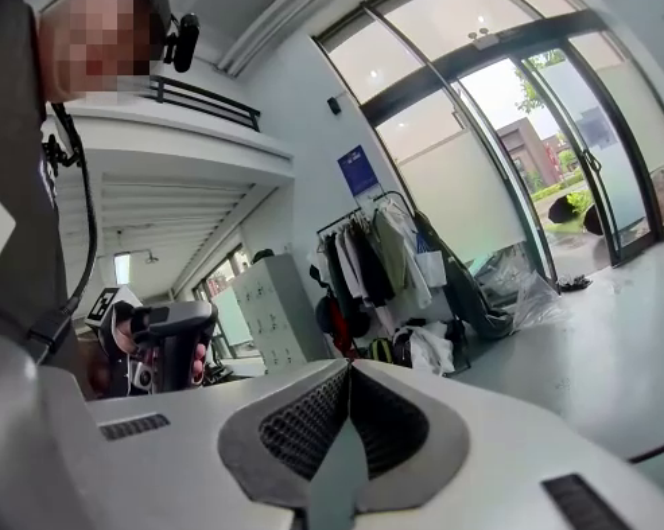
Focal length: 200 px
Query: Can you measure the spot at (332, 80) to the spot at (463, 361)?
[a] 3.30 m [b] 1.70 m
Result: a
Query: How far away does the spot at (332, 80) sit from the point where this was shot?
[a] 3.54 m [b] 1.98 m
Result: b
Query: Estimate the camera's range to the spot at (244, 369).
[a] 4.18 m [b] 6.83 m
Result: a
